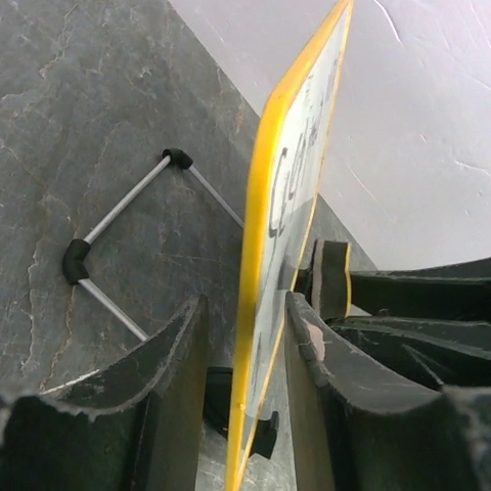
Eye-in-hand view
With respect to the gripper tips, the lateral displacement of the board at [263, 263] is 0.6 centimeters to the right.
